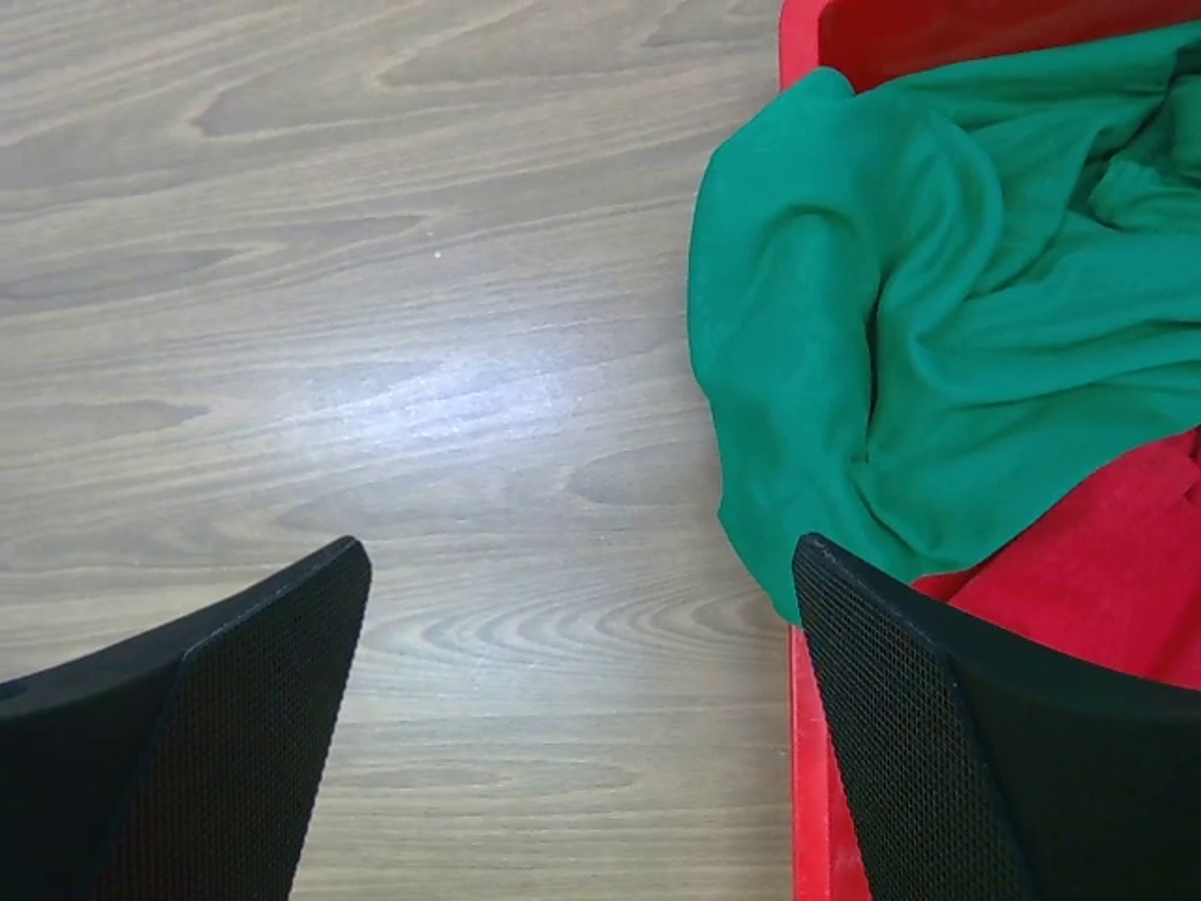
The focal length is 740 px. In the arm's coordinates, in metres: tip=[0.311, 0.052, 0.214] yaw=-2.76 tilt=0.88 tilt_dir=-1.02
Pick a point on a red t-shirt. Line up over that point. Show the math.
Red t-shirt: at (1111, 584)
Spot straight below the gripper: (679, 492)
Gap right in the picture ≈ 0.155 m
Gap up in the picture ≈ -0.027 m
Picture right, in the arm's axes = (cos(yaw), sin(yaw)) = (cos(-2.76), sin(-2.76)) = (-0.928, -0.372)
Picture up, in the arm's axes = (-sin(yaw), cos(yaw)) = (0.372, -0.928)
Move = gap right * picture right + gap up * picture up = 0.155 * (-0.928, -0.372) + (-0.027) * (0.372, -0.928) = (-0.154, -0.033) m
New position = tip + move = (0.311, 0.052) + (-0.154, -0.033) = (0.157, 0.019) m
Length of the move = sqrt((-0.154)^2 + (-0.033)^2) = 0.157 m
Lined up before the move (within 0.02 m)? 0.157 >= 0.02, so no
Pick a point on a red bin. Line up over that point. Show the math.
Red bin: at (811, 759)
Spot straight below the gripper: (679, 492)
Gap right in the picture ≈ 0.055 m
Gap up in the picture ≈ -0.090 m
Picture right, in the arm's axes = (cos(yaw), sin(yaw)) = (cos(-2.76), sin(-2.76)) = (-0.928, -0.372)
Picture up, in the arm's axes = (-sin(yaw), cos(yaw)) = (0.372, -0.928)
Move = gap right * picture right + gap up * picture up = 0.055 * (-0.928, -0.372) + (-0.090) * (0.372, -0.928) = (-0.085, 0.063) m
New position = tip + move = (0.311, 0.052) + (-0.085, 0.063) = (0.226, 0.115) m
Length of the move = sqrt((-0.085)^2 + 0.063^2) = 0.106 m
Lined up before the move (within 0.02 m)? 0.106 >= 0.02, so no
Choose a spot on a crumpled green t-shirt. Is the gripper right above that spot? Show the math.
Crumpled green t-shirt: at (901, 320)
Spot straight below the gripper: (679, 492)
Gap right in the picture ≈ 0.087 m
Gap up in the picture ≈ 0.065 m
Picture right, in the arm's axes = (cos(yaw), sin(yaw)) = (cos(-2.76), sin(-2.76)) = (-0.928, -0.372)
Picture up, in the arm's axes = (-sin(yaw), cos(yaw)) = (0.372, -0.928)
Move = gap right * picture right + gap up * picture up = 0.087 * (-0.928, -0.372) + 0.065 * (0.372, -0.928) = (-0.057, -0.093) m
New position = tip + move = (0.311, 0.052) + (-0.057, -0.093) = (0.254, -0.041) m
Length of the move = sqrt((-0.057)^2 + (-0.093)^2) = 0.109 m
Lined up (within 0.02 m)? 0.109 >= 0.02, so no
